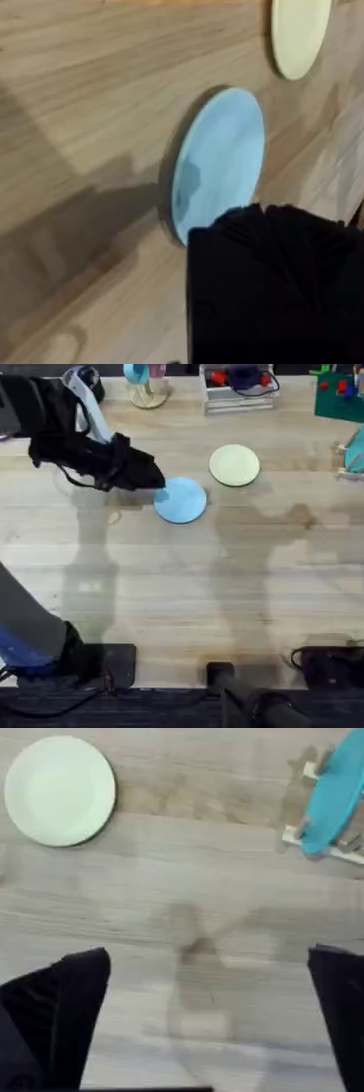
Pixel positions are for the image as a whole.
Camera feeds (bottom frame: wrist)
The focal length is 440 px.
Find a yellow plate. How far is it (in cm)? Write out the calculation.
Position in the image: (60, 788)
Edges: (4, 791), (115, 791)
Size in pixels = 115 − 4 = 111 px
Actual size ≈ 11.6 cm
Distance = focal length × actual size / size in pixels = 440 × 11.6 / 111 = 46.0 cm
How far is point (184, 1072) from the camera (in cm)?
44.6
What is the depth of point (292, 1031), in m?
0.445
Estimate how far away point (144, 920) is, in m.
0.453
